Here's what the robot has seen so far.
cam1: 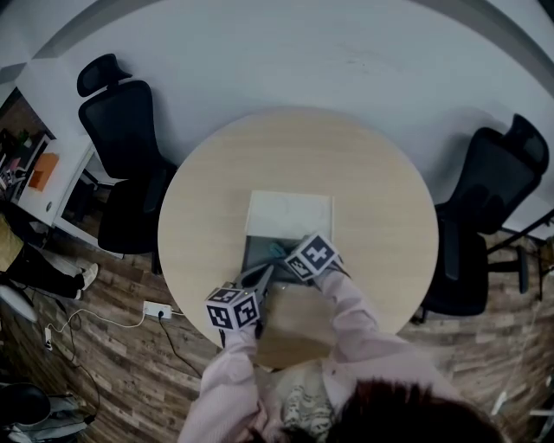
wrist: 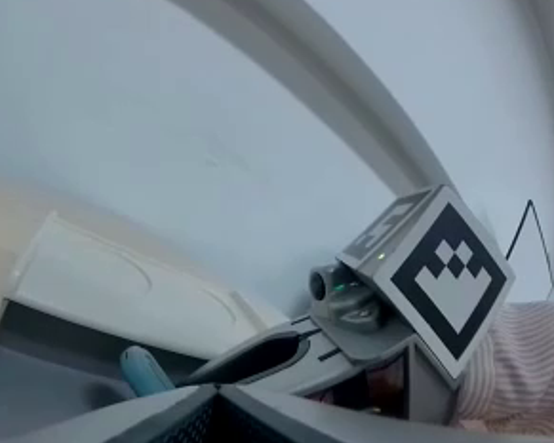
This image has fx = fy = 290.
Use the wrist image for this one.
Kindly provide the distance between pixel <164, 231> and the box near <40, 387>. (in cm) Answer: It comes to 67.2 centimetres.
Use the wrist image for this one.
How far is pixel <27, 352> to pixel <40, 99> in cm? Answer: Around 69.4 centimetres, point to point.
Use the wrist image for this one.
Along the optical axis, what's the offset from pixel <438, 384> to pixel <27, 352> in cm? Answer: By about 2.9 centimetres.
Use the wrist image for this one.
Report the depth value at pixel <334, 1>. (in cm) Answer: 70.1 centimetres, roughly.
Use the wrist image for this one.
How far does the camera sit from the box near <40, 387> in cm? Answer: Roughly 12.9 centimetres.
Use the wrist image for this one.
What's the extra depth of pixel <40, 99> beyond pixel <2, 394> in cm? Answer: Just about 43.2 centimetres.
